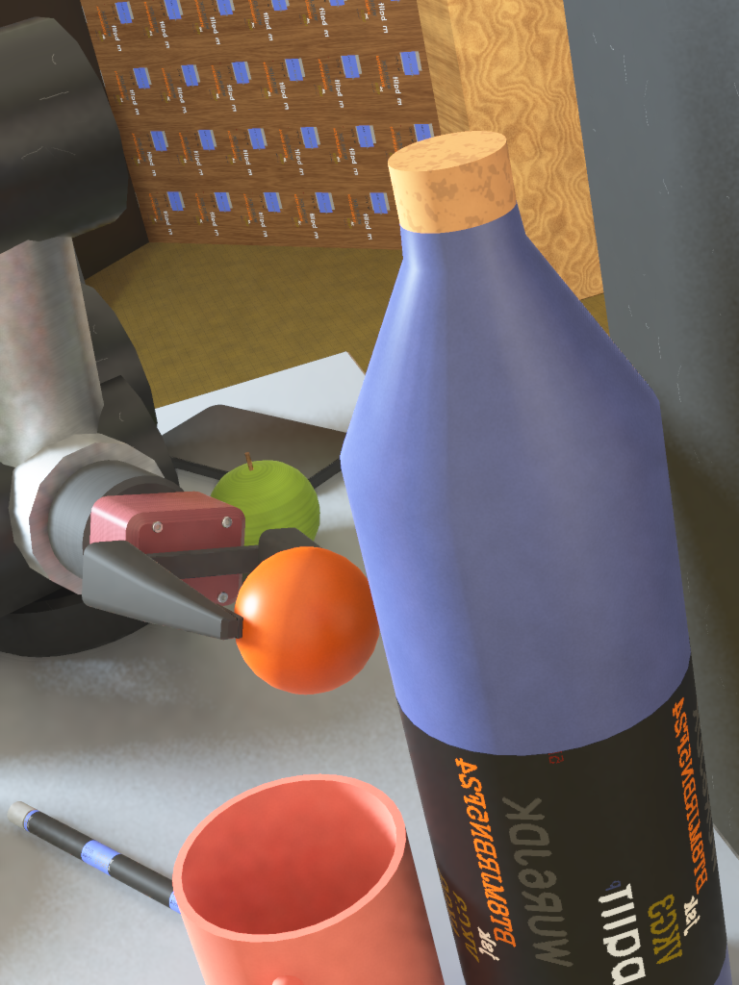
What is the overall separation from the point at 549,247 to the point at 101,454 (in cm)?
273.2

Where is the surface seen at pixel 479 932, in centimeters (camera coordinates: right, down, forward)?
(3.4, 13.4, 45.9)

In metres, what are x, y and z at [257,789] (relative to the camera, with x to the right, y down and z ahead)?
(-0.038, 0.100, 0.510)

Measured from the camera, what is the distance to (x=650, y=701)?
1.355ft

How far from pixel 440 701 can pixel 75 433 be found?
14.75 inches

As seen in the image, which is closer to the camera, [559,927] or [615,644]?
[615,644]

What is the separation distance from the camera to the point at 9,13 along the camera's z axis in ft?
13.037

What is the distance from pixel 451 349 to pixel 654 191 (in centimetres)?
65.6

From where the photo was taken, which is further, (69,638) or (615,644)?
(69,638)

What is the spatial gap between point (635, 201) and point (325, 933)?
693mm

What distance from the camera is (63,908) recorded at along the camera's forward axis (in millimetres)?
628

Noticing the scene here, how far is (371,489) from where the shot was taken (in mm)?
392

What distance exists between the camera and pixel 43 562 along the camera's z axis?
28.22 inches

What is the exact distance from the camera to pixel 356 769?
0.670 meters

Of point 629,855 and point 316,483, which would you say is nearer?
point 629,855

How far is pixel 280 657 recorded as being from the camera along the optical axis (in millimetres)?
559

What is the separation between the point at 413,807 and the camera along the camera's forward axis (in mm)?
639
